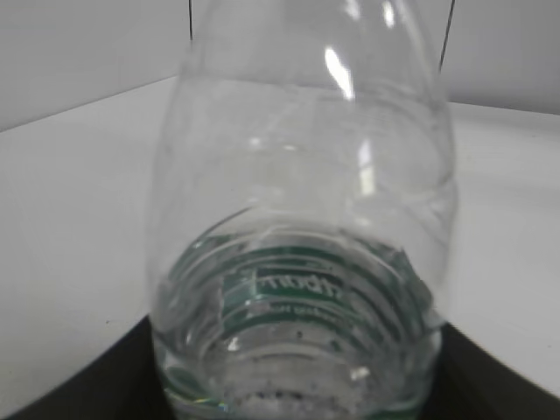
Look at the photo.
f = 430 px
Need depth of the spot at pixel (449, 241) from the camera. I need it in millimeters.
288 mm
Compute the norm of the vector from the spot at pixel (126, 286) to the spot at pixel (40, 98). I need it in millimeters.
325 mm
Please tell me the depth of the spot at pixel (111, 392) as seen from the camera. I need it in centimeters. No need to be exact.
7 cm
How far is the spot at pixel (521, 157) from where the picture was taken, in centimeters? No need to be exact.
43 cm
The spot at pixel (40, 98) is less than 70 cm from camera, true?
yep
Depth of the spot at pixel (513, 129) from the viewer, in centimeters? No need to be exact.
50 cm
